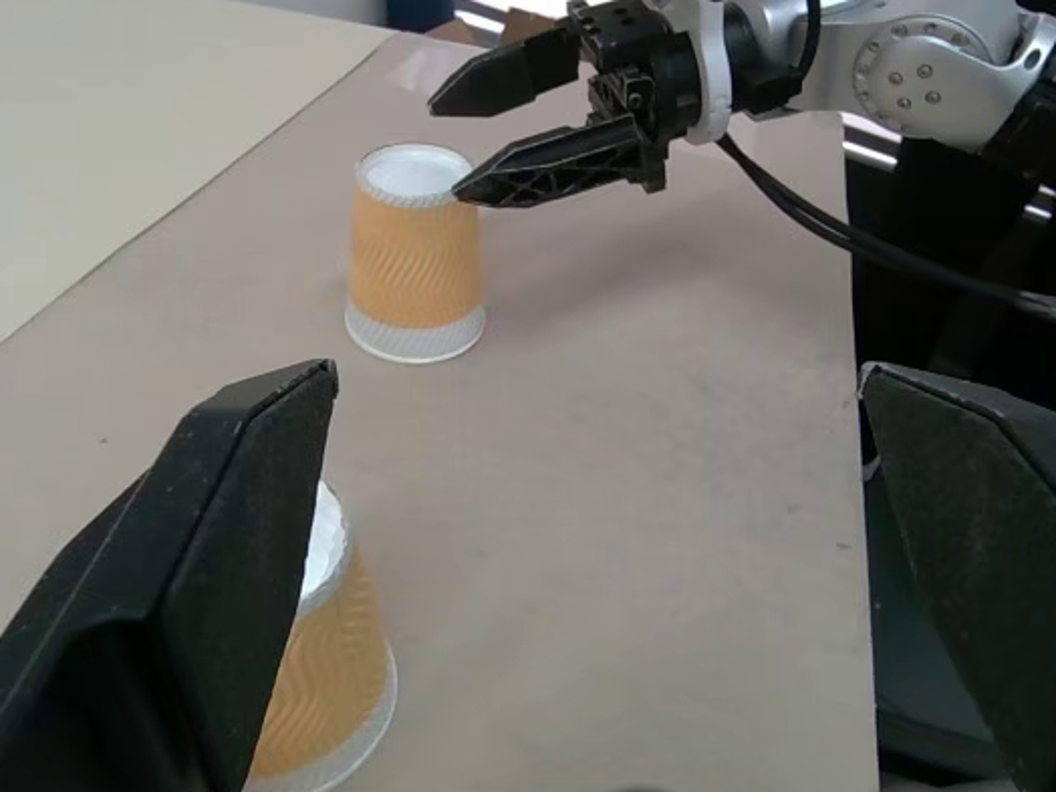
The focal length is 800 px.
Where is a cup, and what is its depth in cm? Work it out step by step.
Pixel: (416, 311)
Edges: (415, 144), (415, 363)
Apparent span = 363 − 144 = 219 px
Real span ≈ 10.0 cm
Distance from the camera = focal length × real span / apparent span = 800 × 10.0 / 219 = 36.5 cm
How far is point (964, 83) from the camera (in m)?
0.319
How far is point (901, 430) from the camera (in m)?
0.094
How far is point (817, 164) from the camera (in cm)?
55.8
